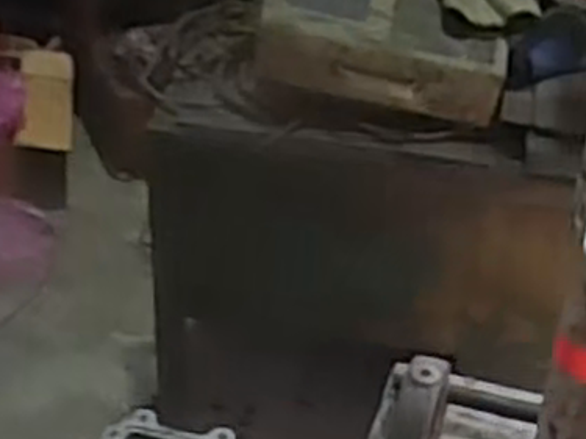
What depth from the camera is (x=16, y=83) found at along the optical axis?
2.39 meters

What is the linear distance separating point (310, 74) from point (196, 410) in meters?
0.71

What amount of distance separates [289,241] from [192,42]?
1.018 feet

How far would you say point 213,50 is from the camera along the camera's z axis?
64.87 inches

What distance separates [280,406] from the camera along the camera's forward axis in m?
1.99

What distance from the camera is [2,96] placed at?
2363 mm

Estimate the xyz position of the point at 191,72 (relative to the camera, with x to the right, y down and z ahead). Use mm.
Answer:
(-137, -199, 1632)

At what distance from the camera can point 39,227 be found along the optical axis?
93.47 inches

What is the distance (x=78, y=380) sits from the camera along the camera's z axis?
6.626ft

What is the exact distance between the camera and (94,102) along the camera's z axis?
8.576 feet

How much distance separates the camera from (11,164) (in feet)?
7.74

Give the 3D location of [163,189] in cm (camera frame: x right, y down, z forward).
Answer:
(-17.3, -3.9, 160.3)

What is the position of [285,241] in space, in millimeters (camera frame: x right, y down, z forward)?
(-10, 31, 1649)

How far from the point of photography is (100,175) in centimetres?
260.1
